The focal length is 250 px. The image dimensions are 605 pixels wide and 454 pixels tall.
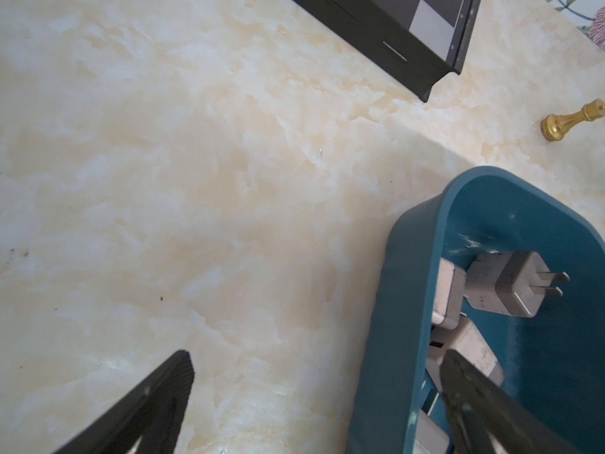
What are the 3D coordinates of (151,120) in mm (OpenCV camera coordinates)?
(-89, -59, 156)

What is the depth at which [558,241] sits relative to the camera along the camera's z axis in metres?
0.163

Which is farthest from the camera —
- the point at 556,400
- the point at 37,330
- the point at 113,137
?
the point at 556,400

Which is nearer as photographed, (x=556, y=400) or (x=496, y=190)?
(x=496, y=190)

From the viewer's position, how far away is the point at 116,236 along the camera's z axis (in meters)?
0.143

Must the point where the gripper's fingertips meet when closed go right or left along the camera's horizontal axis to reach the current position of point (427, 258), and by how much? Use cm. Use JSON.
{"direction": "right", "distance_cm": 5.4}

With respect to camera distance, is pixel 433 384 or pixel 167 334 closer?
pixel 167 334

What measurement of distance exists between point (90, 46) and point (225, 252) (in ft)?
0.445

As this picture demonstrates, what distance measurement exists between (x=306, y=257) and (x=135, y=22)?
174mm

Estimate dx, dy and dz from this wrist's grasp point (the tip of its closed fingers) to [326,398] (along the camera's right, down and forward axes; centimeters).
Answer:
(0.9, 5.1, 6.4)

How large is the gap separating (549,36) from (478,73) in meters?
0.171

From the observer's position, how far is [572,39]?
322mm

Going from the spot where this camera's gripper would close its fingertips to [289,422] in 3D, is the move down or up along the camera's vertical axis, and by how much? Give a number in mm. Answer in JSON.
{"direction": "down", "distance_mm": 59}

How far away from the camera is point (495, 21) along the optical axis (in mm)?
275

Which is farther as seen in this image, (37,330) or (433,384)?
(433,384)

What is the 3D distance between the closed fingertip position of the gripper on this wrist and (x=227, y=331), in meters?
0.074

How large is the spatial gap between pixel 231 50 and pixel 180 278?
145 millimetres

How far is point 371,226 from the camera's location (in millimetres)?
187

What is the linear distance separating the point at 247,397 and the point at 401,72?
0.815 ft

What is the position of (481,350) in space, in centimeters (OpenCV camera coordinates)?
(11.2, 7.2, 15.2)

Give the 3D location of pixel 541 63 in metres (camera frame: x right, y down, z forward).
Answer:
(0.295, -0.189, 0.290)

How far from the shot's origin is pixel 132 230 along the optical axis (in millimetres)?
145

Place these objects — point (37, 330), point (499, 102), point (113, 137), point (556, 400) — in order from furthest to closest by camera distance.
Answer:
point (499, 102)
point (556, 400)
point (113, 137)
point (37, 330)

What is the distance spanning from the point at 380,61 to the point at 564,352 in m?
0.249

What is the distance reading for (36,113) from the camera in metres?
0.141

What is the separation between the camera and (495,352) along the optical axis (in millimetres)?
197

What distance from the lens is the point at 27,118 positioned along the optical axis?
139 millimetres
